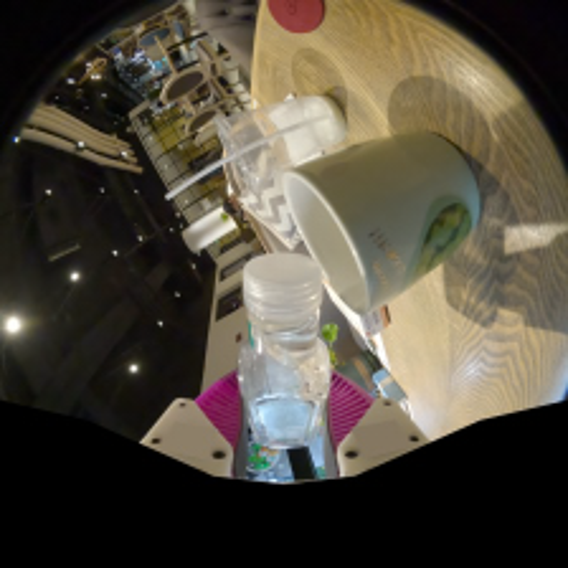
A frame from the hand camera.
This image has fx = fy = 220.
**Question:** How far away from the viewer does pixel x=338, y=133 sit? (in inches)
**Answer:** 6.6 in

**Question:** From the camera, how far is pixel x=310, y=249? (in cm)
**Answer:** 15.3 cm

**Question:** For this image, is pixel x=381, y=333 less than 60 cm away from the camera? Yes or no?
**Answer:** Yes

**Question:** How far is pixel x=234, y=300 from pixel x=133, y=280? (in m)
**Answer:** 2.050 m

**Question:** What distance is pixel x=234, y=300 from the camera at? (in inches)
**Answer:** 171.6 in

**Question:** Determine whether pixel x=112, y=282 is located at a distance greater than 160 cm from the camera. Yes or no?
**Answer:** Yes

